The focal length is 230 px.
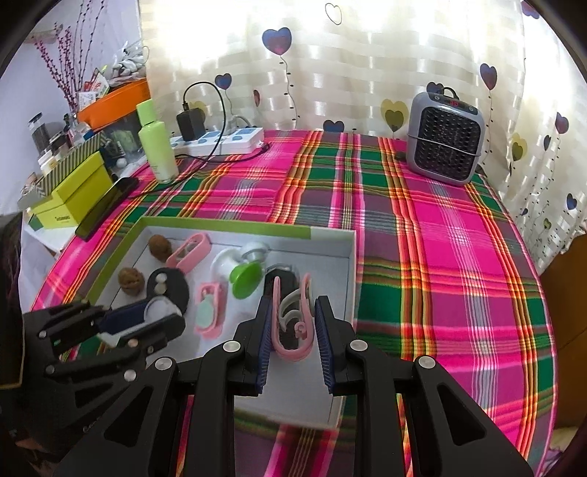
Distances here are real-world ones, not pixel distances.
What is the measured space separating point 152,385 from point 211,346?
11.1cm

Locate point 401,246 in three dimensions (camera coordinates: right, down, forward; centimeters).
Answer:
(11.0, 0.0, 20.9)

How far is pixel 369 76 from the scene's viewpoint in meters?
0.343

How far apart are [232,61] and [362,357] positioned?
0.576 meters

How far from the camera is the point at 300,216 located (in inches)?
9.77

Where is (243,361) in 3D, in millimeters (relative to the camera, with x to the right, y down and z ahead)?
(-18, 43, 74)

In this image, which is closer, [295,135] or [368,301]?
[368,301]

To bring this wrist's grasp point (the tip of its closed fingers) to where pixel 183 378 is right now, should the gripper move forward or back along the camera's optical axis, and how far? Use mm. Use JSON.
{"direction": "back", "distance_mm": 66}

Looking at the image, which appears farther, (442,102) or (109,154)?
(109,154)

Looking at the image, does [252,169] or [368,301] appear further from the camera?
[252,169]

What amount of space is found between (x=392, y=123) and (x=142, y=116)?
483 millimetres

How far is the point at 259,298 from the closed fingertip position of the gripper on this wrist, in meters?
0.061

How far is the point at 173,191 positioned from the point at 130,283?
0.191m

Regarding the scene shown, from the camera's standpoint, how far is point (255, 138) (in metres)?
0.380

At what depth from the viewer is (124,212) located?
29.9cm

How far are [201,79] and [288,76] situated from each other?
0.765 ft

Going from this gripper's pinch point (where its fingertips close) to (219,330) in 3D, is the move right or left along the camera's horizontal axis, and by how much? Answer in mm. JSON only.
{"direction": "left", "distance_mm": 57}

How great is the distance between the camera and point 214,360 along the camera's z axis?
69mm

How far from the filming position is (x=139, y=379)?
0.053 metres

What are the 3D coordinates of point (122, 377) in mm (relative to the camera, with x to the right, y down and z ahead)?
(-88, 68, 78)

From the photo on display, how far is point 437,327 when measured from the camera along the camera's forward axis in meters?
0.149

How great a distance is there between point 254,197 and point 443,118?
0.279m

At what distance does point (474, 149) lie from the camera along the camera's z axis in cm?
21.6

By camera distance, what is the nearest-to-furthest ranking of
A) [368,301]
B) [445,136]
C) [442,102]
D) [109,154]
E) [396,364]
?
[396,364] → [368,301] → [442,102] → [445,136] → [109,154]

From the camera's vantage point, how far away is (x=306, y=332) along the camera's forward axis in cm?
11.5

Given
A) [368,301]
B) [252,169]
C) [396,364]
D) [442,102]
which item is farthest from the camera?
[252,169]

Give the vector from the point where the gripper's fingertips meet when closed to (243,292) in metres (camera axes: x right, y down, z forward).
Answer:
(-0.039, 0.000, 0.046)
